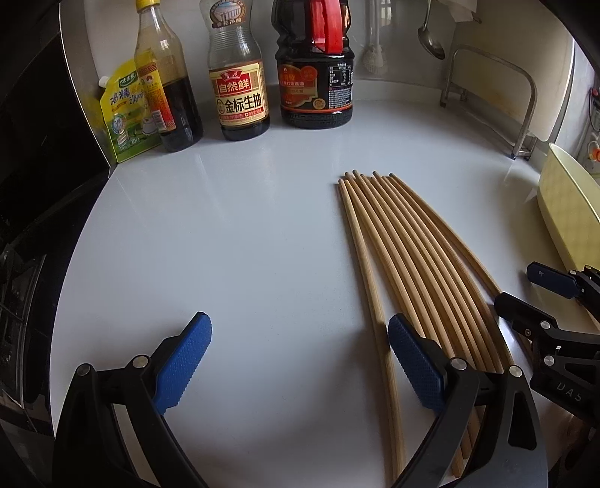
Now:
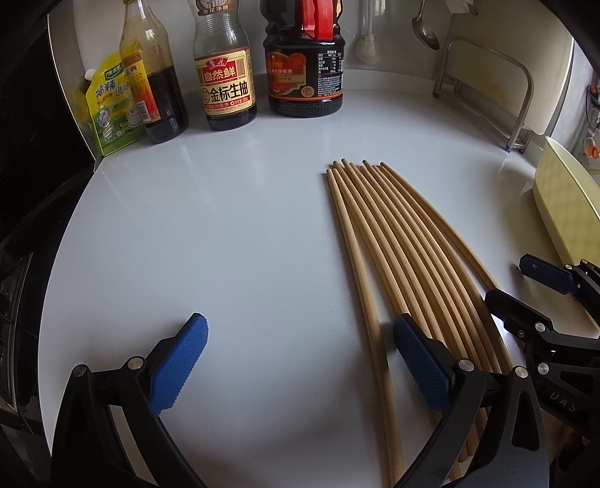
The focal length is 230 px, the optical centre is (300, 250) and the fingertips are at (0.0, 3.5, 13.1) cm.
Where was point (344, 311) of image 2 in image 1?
[353, 315]
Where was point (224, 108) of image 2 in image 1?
[239, 119]
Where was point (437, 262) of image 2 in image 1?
[443, 269]
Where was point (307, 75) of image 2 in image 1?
[318, 88]
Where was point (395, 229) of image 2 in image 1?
[403, 238]
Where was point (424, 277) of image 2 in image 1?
[431, 283]
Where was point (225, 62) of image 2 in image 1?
[239, 75]
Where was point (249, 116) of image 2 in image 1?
[262, 127]
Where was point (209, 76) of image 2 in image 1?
[223, 88]
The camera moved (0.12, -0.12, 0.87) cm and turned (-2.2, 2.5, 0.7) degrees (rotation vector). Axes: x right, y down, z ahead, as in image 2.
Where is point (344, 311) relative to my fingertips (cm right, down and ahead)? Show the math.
Same point in image 1: (353, 315)
Lens distortion: small
Without the rotation = (353, 315) rotated by (2.2, -2.5, -0.7) degrees = (343, 304)
Shift in y = 304 - 311 = -7 px, too small to triangulate
Depth by eye ~ 12.2 cm
Right of the camera ~ 2.5 cm
Down from the camera ~ 3.4 cm
From the fingertips = (right, down, depth) - fingertips = (2.5, 3.4, 12.2) - (0.0, 3.5, 13.1) = (2.5, -0.1, -0.9) cm
Would the fingertips close on that exact spot? maybe
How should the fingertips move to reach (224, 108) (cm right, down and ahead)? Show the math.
Same point in image 1: (239, 119)
Lens distortion: too large to triangulate
Depth by eye ~ 21.8 cm
Right of the camera ~ -8.7 cm
Down from the camera ~ -16.3 cm
From the fingertips = (right, down, depth) - fingertips = (-8.7, -16.3, 21.8) - (0.0, 3.5, 13.1) = (-8.7, -19.8, 8.7) cm
Would the fingertips close on that exact spot? no
